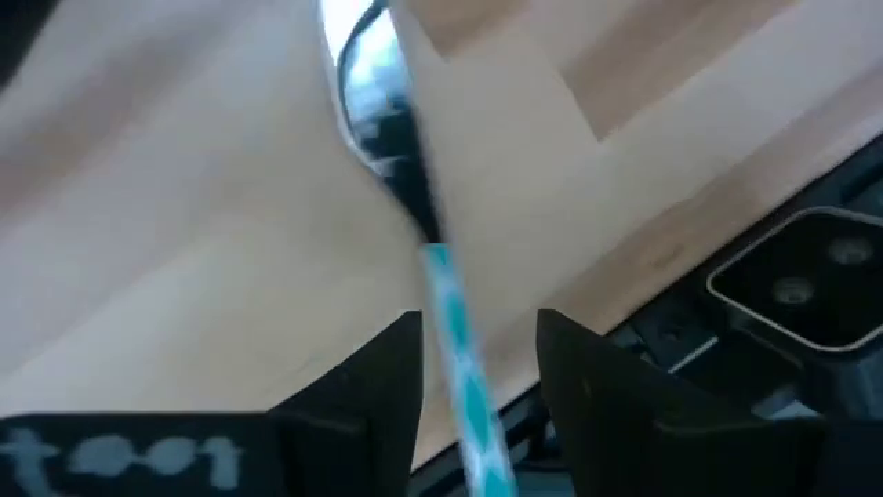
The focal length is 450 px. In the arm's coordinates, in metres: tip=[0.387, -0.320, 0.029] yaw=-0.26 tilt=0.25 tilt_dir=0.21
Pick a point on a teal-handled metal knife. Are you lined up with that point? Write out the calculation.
Teal-handled metal knife: at (453, 312)
Where the gripper would land: (466, 305)
Error right in the picture ≈ -0.004 m
Error up in the picture ≈ -0.001 m
Picture right, in the arm's axes = (cos(yaw), sin(yaw)) = (cos(-0.26), sin(-0.26)) = (0.966, -0.257)
Picture up, in the arm's axes = (-sin(yaw), cos(yaw)) = (0.257, 0.966)
Move = error right × picture right + error up × picture up = -0.004 × (0.966, -0.257) + (-0.001) × (0.257, 0.966) = (-0.004, 0.000) m
Goal = tip + move = (0.387, -0.320) + (-0.004, 0.000) = (0.383, -0.320) m
Distance to move = √((-0.004)² + 0.000²) = 0.004 m
Lined up (within 0.02 m)? 0.004 < 0.02, so yes
